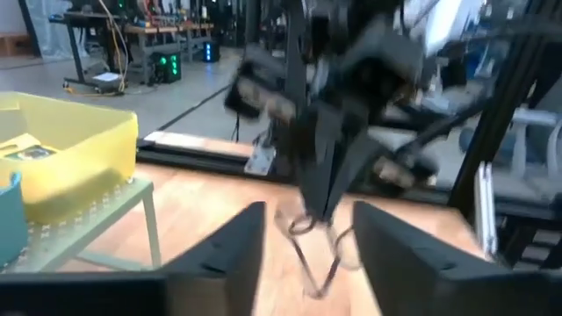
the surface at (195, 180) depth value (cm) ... 58.0
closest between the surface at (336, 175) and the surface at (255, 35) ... surface at (336, 175)
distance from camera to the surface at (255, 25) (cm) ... 92.9
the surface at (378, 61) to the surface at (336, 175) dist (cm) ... 8.5
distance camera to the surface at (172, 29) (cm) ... 466.9
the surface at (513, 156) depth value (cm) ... 164.4
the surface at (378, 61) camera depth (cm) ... 19.8
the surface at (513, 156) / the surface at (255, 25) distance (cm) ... 165.9
